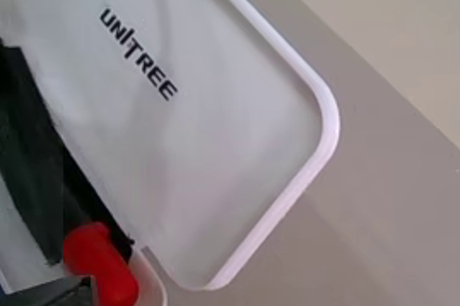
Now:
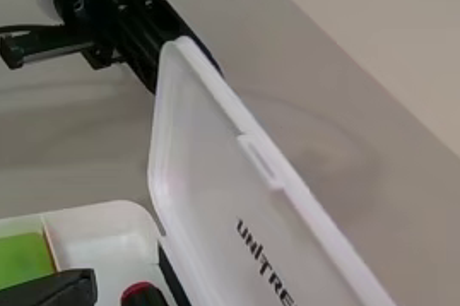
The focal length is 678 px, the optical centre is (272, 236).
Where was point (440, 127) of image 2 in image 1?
out of view
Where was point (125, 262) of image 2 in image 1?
out of view
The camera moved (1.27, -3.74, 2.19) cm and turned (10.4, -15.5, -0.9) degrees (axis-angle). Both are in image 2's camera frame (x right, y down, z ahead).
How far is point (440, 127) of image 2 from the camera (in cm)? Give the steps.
Match in image 1: out of view, so can't triangulate
Depth by eye ≈ 47.1 cm
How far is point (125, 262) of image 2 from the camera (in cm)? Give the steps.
Match in image 1: out of view, so can't triangulate
Depth by eye ≈ 31.4 cm
